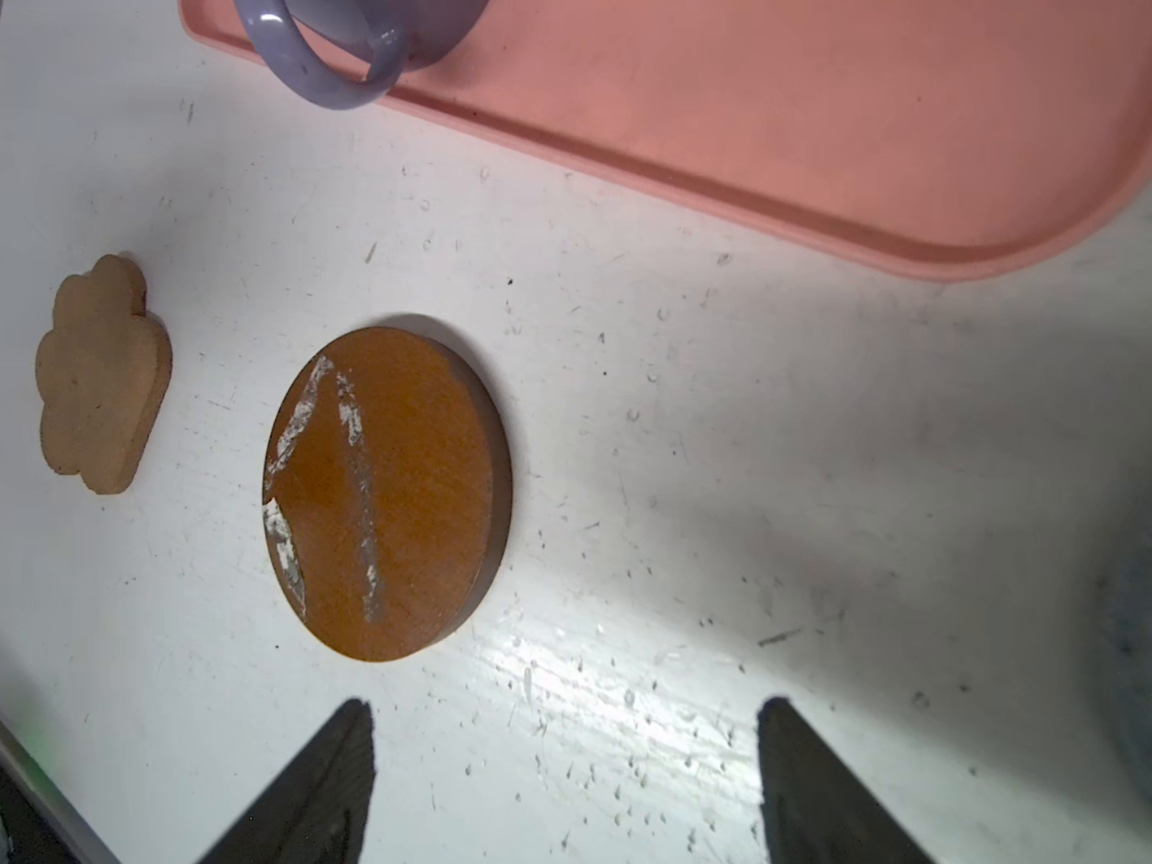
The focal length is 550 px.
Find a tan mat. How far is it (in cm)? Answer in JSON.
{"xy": [101, 373], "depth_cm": 28.8}
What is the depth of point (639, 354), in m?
0.164
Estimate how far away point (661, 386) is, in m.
0.160
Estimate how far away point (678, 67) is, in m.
0.162
